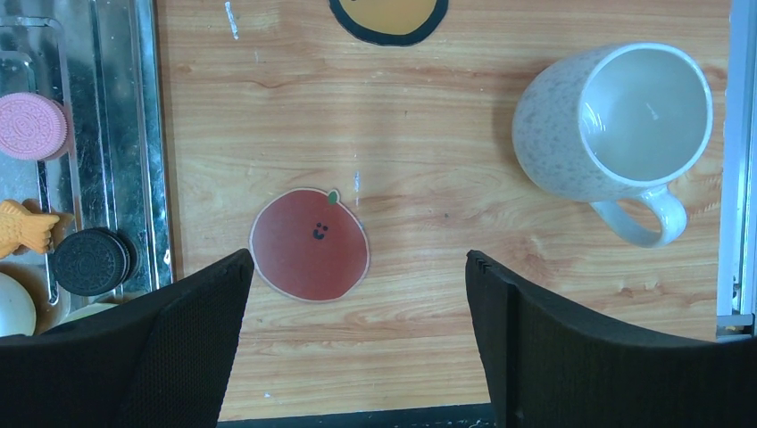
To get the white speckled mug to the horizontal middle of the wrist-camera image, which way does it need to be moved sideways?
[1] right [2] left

[2] left

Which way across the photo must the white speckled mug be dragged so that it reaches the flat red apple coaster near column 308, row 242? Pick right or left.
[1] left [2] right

[1] left

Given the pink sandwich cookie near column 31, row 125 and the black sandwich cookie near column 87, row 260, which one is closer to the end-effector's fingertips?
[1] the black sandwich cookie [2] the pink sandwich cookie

[1] the black sandwich cookie

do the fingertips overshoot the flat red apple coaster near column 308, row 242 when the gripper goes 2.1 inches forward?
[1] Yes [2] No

[2] No

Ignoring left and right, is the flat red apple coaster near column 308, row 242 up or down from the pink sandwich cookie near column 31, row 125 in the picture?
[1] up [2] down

[2] down

